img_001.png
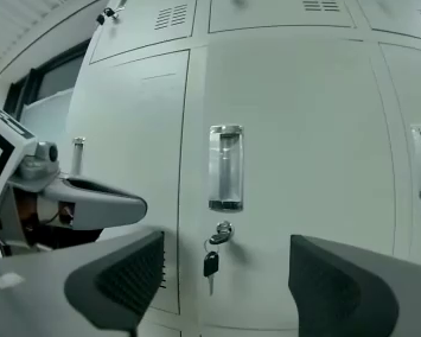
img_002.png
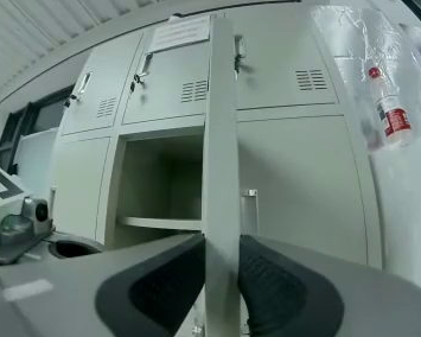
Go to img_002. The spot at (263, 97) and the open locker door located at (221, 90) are 29.1 cm apart.
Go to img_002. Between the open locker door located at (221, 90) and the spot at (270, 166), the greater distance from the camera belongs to the spot at (270, 166).
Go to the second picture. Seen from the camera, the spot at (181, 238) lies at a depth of 10.9 cm.
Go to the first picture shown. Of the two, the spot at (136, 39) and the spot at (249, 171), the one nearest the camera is the spot at (249, 171).
